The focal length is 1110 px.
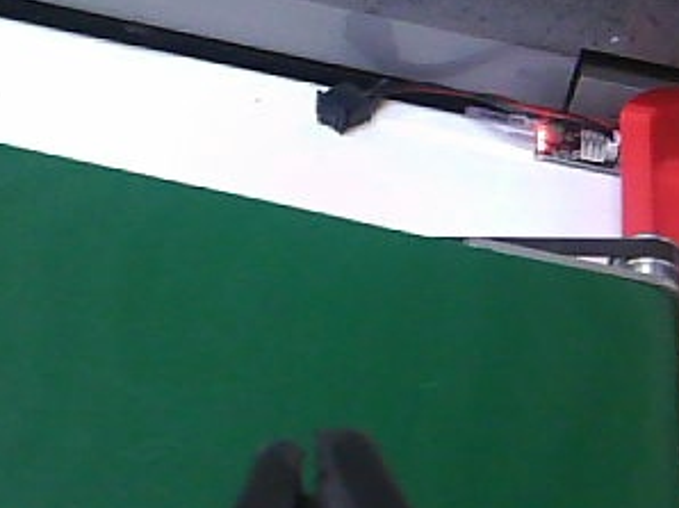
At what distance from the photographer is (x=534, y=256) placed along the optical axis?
0.401 metres

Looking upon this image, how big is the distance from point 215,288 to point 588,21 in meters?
0.241

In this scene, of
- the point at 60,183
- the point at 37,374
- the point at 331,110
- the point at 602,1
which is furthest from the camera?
the point at 331,110

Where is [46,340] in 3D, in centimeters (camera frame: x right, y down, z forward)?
(-9.2, 2.7, 35.2)

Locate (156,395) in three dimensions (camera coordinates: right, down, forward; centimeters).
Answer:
(-5.6, 4.3, 34.1)

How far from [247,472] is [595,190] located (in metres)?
0.283

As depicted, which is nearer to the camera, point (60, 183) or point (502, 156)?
point (60, 183)

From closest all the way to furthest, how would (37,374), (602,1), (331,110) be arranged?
(37,374)
(602,1)
(331,110)

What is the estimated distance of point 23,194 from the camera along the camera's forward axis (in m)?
0.396

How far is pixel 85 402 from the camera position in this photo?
337mm

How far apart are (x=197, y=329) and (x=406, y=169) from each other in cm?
20.5

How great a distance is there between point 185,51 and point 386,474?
1.697ft

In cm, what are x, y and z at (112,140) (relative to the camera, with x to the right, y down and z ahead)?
(-10.9, -5.5, 53.1)

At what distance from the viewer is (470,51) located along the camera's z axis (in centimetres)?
55.9

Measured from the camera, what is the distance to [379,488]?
0.101 m

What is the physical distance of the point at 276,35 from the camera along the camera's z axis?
1.890ft

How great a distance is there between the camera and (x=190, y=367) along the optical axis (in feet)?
1.151

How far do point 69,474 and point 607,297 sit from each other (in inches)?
7.49

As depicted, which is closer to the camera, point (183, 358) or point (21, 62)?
point (183, 358)

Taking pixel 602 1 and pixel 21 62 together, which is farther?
pixel 21 62

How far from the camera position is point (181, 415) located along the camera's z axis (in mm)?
337

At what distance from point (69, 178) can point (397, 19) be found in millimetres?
216

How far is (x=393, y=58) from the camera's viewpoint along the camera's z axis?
572 millimetres
